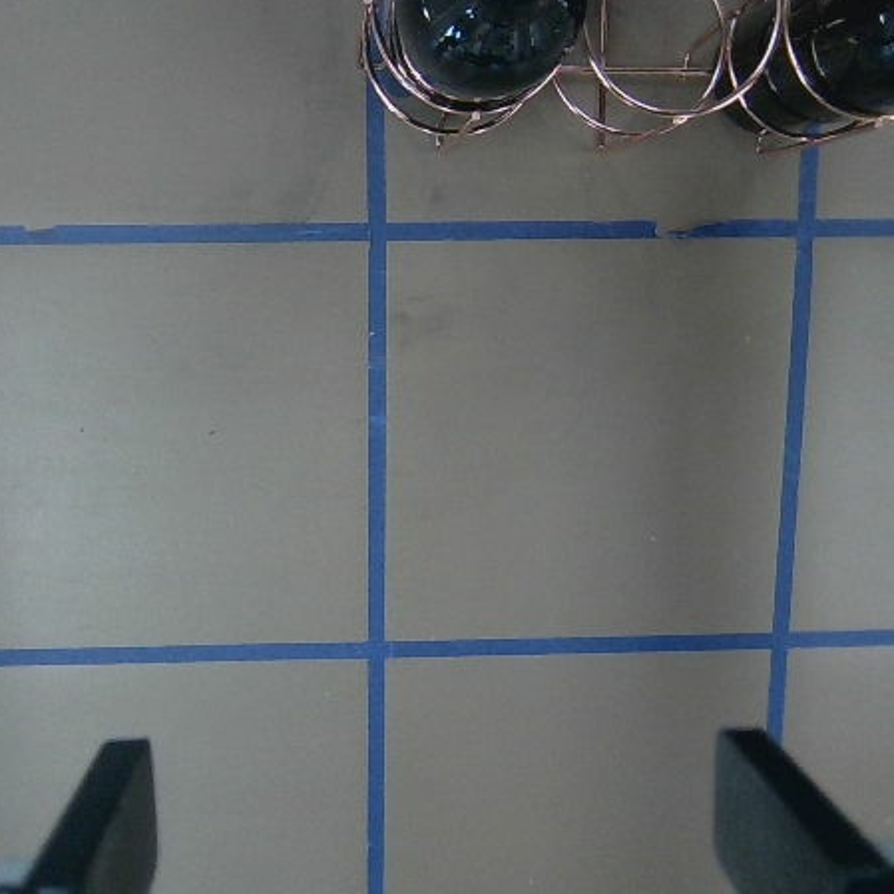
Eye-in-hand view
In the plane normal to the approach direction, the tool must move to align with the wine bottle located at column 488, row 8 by 3.2 centimeters to the right and 18.2 centimeters up.
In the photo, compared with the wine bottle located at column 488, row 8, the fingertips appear lower.
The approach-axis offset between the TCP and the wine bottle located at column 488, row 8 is 17.0 centimeters.
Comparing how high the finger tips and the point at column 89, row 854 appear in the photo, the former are higher.
